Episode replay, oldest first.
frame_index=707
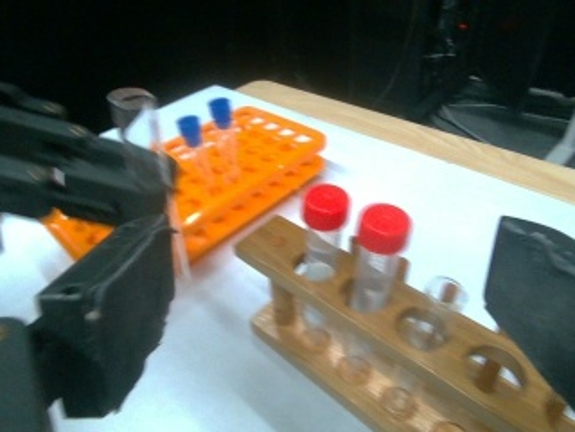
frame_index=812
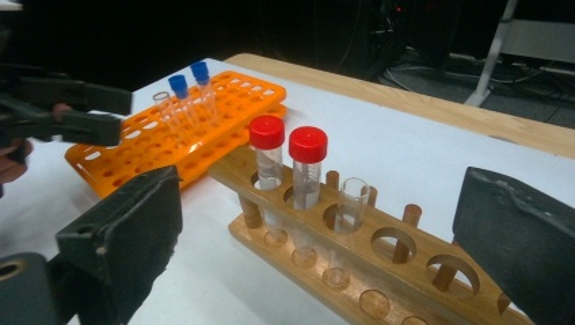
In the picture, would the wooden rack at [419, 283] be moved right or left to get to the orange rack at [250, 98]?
left
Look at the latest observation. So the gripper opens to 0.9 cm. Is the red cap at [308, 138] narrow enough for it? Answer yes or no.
no
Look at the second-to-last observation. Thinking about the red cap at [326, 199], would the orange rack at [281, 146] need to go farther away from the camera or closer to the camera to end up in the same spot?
closer
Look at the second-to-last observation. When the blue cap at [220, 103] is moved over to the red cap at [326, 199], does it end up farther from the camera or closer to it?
closer
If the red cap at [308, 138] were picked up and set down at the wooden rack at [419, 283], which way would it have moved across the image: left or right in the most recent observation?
right
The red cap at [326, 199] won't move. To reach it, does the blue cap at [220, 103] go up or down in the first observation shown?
down
